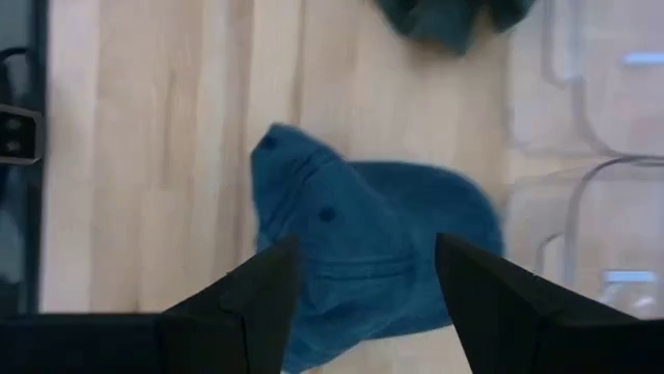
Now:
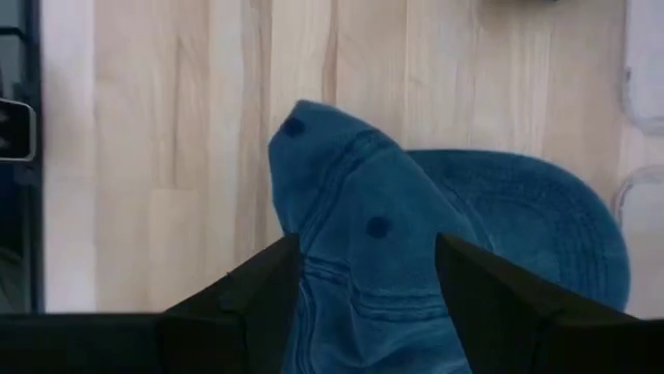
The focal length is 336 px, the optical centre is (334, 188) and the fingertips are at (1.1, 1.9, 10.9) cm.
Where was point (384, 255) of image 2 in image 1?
[330, 233]
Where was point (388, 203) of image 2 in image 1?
[335, 198]
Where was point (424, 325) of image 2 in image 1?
[360, 284]
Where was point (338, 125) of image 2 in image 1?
[301, 142]
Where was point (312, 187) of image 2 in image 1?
[282, 187]
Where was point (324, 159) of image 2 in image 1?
[290, 167]
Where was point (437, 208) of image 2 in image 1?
[372, 203]
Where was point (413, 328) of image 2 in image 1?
[351, 286]
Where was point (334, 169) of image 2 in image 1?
[297, 175]
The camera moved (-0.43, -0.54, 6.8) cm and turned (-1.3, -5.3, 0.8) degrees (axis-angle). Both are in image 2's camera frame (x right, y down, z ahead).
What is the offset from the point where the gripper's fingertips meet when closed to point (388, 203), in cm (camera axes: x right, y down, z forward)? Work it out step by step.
Same point in image 1: (335, 198)
Lens distortion: small
Corrected for the turn = (335, 198) rotated by (1.3, 5.3, -0.8) degrees = (366, 190)
Disparity in x = 366 - 388 = -22 px
Pixels from centre = 366 - 334 = 32 px
Depth = (focal length * move right - pixels from centre * move ahead) / disparity = (336 * (-0.43) - 32 * 6.8) / (-22) = (-144.48 - 217.6) / (-22) = -362.08 / (-22) = 16.5 cm
Right of the camera = (x - centre x) * depth / focal length = (388 - 334) * 16.5 / 336 = 2.7 cm
Down from the camera = (y - centre y) * depth / focal length = (203 - 188) * 16.5 / 336 = 0.7 cm
Offset = (right, down, depth) - fingertips = (2.7, 0.7, 16.5) - (1.1, 1.9, 10.9) = (1.6, -1.2, 5.6) cm
Between the fingers? no
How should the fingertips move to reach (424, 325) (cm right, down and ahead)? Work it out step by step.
Same point in image 1: (360, 284)
Lens distortion: small
Corrected for the turn = (360, 284) rotated by (1.3, 5.3, -0.8) degrees = (393, 276)
Disparity in y = 276 - 325 = -49 px
Pixels from centre = 276 - 188 = 88 px
Depth = (focal length * move down - pixels from centre * move ahead) / disparity = (336 * (-0.54) - 88 * 6.8) / (-49) = (-181.44 - 598.4) / (-49) = -779.84 / (-49) = 15.9 cm
Right of the camera = (x - centre x) * depth / focal length = (424 - 334) * 15.9 / 336 = 4.3 cm
Down from the camera = (y - centre y) * depth / focal length = (325 - 188) * 15.9 / 336 = 6.5 cm
Offset = (right, down, depth) - fingertips = (4.3, 6.5, 15.9) - (1.1, 1.9, 10.9) = (3.2, 4.6, 5.0) cm
Between the fingers? no
